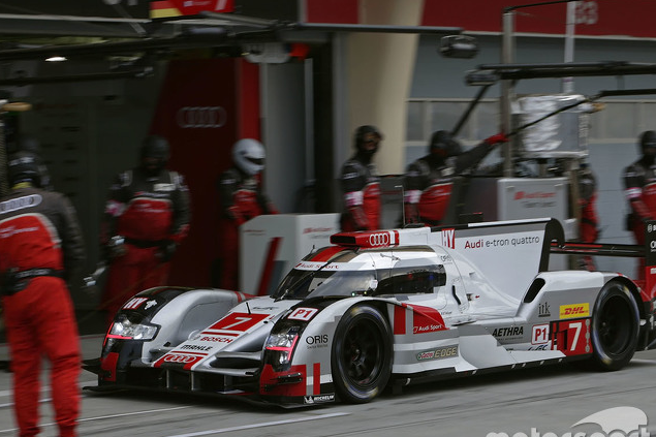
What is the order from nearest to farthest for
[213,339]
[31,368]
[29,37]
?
[31,368]
[213,339]
[29,37]

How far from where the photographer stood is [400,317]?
9530 mm

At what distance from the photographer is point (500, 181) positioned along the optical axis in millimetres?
13754

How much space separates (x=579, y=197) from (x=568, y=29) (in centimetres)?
219

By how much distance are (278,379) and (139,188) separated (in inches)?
155

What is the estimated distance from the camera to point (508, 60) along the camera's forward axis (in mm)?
14712

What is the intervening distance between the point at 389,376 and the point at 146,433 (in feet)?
6.77

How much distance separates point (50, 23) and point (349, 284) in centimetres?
560

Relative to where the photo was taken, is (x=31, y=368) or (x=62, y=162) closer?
(x=31, y=368)

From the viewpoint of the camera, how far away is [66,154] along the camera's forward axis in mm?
16303

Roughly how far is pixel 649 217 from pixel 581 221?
3.53 ft

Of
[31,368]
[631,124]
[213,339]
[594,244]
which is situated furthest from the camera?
[631,124]

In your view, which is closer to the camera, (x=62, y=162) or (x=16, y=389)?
(x=16, y=389)

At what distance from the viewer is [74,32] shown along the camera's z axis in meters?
13.9

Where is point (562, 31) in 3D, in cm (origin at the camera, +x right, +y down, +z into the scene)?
(336, -268, 1853)

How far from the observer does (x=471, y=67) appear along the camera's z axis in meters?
17.8

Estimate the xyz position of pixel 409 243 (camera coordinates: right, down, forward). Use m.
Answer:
(0.65, 0.20, 10.26)

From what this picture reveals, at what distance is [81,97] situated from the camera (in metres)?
16.2

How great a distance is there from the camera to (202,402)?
9623 millimetres

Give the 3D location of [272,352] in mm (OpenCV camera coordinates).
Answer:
(-385, 927, 8907)

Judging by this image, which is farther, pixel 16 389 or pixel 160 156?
pixel 160 156

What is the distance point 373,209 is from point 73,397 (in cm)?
712

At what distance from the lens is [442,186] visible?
1409 cm
